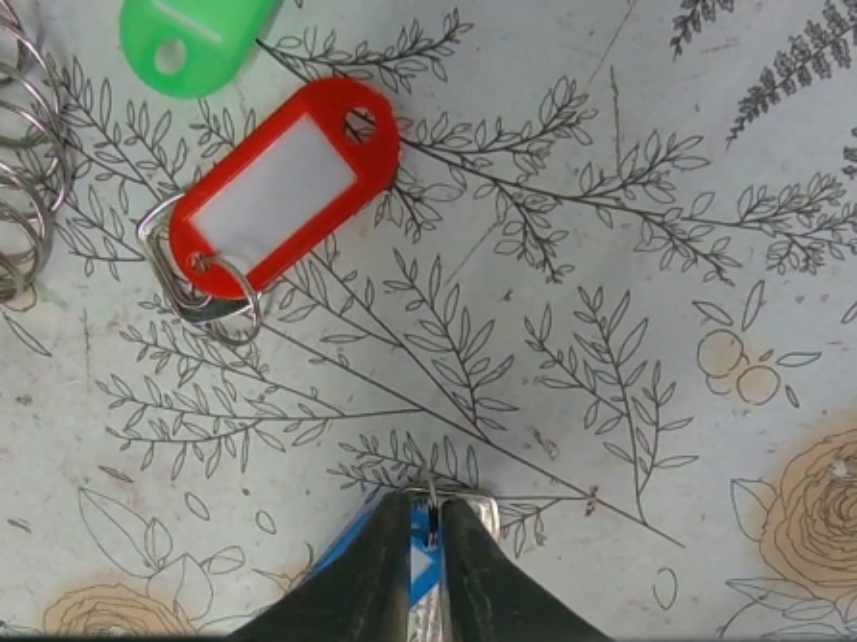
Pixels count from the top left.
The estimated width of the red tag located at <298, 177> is 2.2 cm.
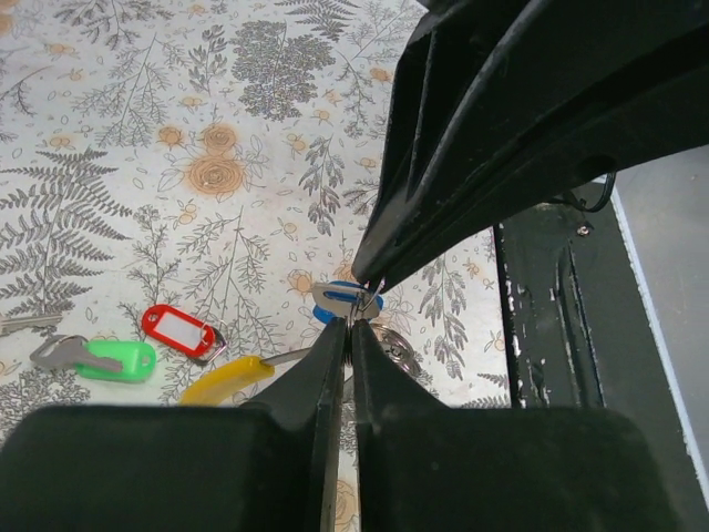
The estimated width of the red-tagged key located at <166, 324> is 2.2 cm.
